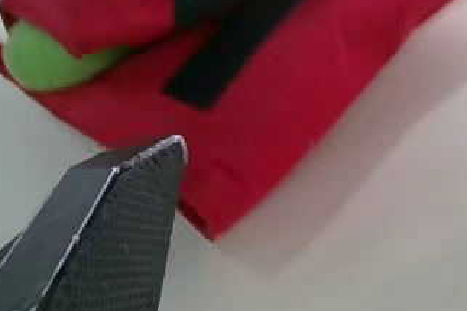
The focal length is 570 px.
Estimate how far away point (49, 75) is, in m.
0.223
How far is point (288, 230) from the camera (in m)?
0.184
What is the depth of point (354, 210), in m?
0.187
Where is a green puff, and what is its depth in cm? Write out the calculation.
Location: (39, 64)
Edges: (4, 50), (99, 74)
Span in the image = √((99 - 4)² + (74 - 50)²) = 98 px
Actual span ≈ 3.9 cm
Depth = focal length · actual span / span in the image = 570 · 3.9 / 98 = 22.7 cm
